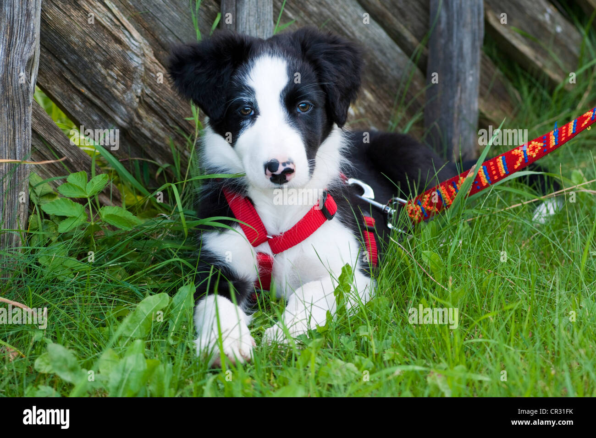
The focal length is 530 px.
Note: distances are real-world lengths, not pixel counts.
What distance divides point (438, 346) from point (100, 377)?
1088 millimetres

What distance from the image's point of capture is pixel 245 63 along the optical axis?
88.4 inches

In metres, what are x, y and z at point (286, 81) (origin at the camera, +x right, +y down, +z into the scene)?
(-0.05, -0.56, 2.15)

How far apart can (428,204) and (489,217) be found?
347mm

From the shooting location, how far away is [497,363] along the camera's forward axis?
5.20 feet

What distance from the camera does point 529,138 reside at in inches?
153

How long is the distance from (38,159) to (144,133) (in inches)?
23.2

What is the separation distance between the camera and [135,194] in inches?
118

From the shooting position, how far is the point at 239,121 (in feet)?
7.18

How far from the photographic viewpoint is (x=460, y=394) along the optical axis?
1527mm

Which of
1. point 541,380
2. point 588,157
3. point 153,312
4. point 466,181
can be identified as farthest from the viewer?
point 588,157

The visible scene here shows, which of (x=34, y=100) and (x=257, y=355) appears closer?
(x=257, y=355)

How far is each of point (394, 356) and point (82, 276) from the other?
134cm

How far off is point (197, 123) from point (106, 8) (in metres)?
0.75

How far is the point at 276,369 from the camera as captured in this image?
1805mm

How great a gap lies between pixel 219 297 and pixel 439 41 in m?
2.59

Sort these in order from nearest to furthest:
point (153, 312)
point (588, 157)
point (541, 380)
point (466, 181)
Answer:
point (541, 380) < point (153, 312) < point (466, 181) < point (588, 157)

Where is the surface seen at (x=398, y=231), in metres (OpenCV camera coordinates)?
(0.47, 0.06, 2.50)

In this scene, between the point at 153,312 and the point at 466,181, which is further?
the point at 466,181

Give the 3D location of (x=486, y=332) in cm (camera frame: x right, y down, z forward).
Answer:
(64, 39, 180)

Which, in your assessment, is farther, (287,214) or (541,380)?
(287,214)

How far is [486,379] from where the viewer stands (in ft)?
5.01

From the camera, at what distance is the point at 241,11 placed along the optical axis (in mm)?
2932
